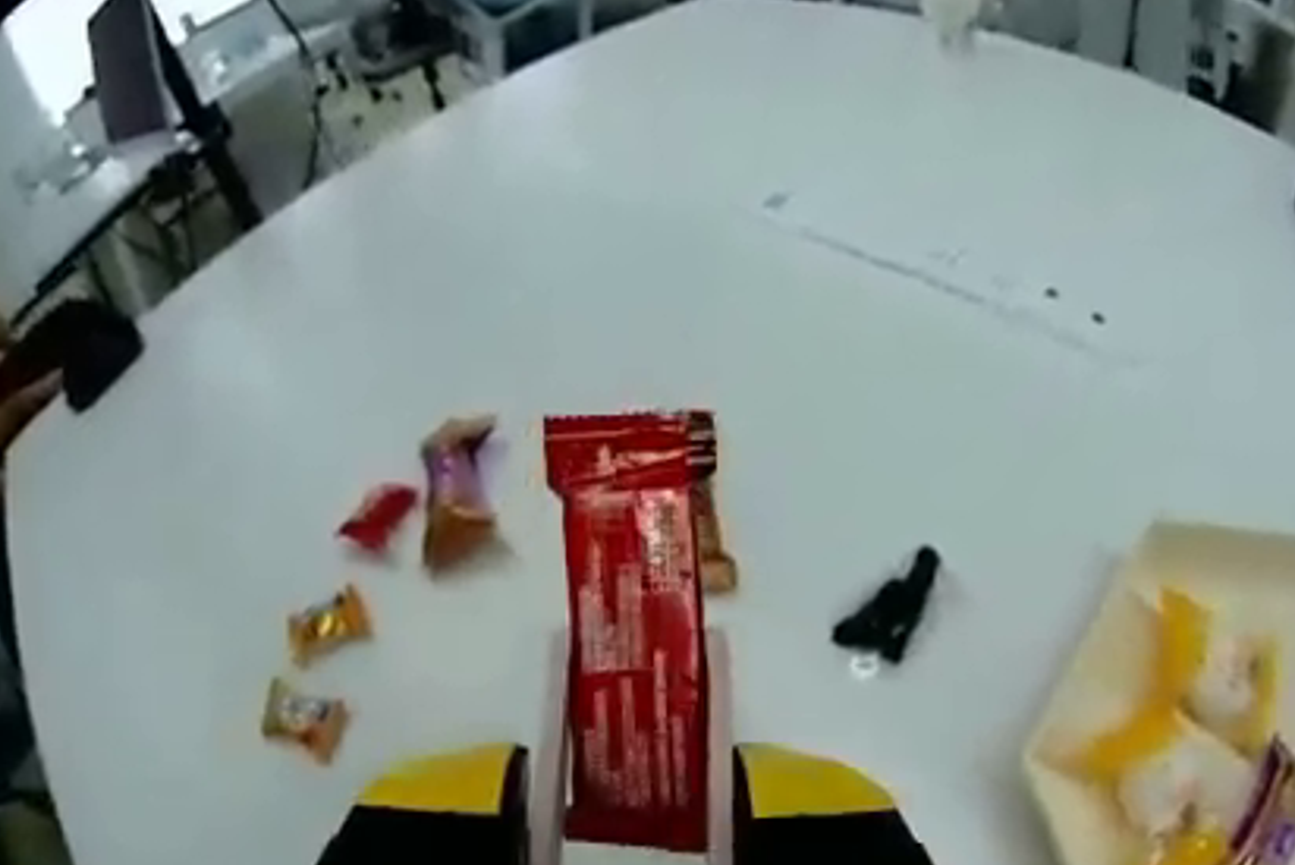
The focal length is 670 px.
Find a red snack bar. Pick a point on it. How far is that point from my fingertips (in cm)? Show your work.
Where the fingertips would meet: pixel (682, 710), depth ≈ 12.8 cm
Red snack bar: pixel (620, 470), depth ≈ 13.8 cm
Ahead = object depth - fingertip depth = 13.8 - 12.8 = 1.0 cm
Right of the fingertips ≈ -1.3 cm
Down from the fingertips ≈ -4.9 cm
Distance = √(ahead² + right² + down²) = √(1.0² + (-1.3)² + (-4.9)²) = 5.2 cm
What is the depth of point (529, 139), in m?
0.595
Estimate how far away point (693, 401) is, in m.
0.329
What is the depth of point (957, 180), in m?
0.428
